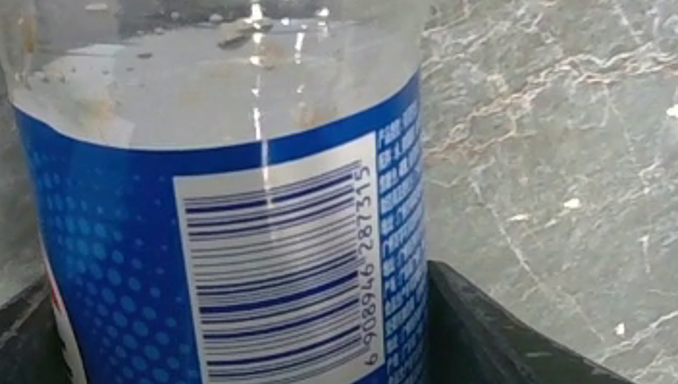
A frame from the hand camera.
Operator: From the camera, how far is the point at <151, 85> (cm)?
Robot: 9.6 cm.
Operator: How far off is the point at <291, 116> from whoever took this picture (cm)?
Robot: 9.7 cm.
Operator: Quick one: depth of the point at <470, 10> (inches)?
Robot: 5.9 in.
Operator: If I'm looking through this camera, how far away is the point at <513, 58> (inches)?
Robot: 6.1 in.
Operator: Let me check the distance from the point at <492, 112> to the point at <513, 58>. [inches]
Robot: 0.4 in.
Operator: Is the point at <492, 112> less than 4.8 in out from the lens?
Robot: No.
